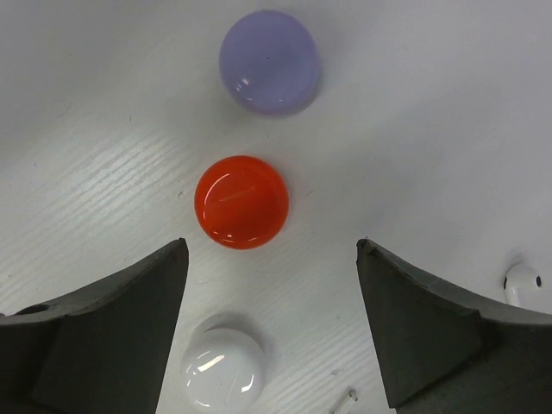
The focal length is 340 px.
### Would the red disc near (241, 201) make it through a 0.02 meters-wide passage? Write 1 for yes and 0 for no.
0

### So which is further, the purple disc near (269, 62) or the white disc near (222, 371)?
the white disc

